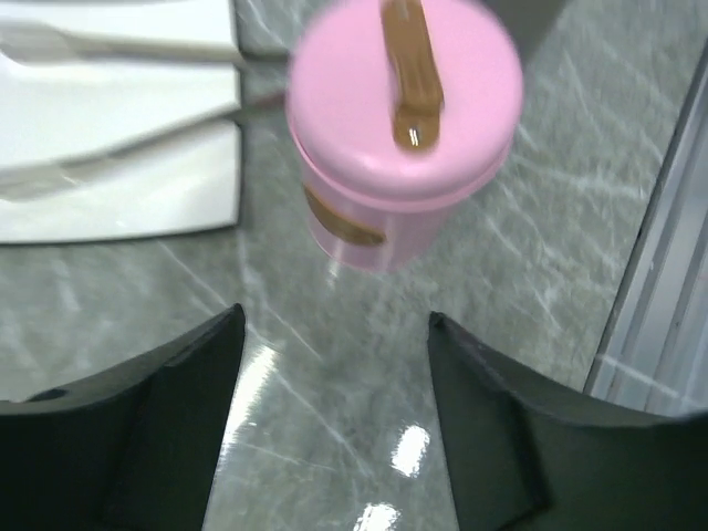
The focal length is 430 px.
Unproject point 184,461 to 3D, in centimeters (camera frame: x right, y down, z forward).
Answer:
(-3.8, 4.4, 9.7)

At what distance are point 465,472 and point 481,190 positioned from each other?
0.956 feet

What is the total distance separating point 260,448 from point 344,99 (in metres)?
0.239

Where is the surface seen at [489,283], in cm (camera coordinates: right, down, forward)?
(10.7, 1.2, 33.9)

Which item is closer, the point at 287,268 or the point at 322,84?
the point at 322,84

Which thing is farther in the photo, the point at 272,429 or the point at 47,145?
the point at 47,145

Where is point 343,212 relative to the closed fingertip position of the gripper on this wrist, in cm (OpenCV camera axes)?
(0.1, -4.6, 7.4)

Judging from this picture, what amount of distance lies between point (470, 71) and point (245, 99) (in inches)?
9.15

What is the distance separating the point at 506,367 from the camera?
9.5 cm

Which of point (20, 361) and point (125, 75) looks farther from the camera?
point (125, 75)

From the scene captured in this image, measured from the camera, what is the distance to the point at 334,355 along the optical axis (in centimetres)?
32.0

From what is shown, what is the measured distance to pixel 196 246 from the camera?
0.333m

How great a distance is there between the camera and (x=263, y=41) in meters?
0.379

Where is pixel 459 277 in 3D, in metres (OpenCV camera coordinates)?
(0.084, 0.007, 0.339)

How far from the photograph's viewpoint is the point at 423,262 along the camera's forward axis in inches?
13.38

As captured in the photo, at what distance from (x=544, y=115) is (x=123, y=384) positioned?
1.297 feet

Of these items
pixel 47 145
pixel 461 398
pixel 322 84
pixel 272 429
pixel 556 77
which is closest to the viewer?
pixel 461 398

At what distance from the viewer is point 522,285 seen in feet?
1.116

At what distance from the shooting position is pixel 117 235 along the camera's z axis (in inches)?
12.40

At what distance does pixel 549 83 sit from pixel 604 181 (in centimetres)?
10.2

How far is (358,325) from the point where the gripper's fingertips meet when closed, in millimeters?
179

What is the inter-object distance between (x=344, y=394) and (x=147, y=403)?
245mm

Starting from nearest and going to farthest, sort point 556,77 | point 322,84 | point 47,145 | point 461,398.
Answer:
point 461,398 → point 322,84 → point 47,145 → point 556,77

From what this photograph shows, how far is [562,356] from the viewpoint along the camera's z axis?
0.329 m

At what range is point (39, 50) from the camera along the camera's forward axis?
34.8cm

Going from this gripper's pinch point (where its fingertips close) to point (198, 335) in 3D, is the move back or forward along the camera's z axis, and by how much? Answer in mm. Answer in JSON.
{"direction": "back", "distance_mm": 33}

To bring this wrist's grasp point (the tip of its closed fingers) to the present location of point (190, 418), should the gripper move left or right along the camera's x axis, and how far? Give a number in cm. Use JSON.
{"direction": "left", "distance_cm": 3.2}
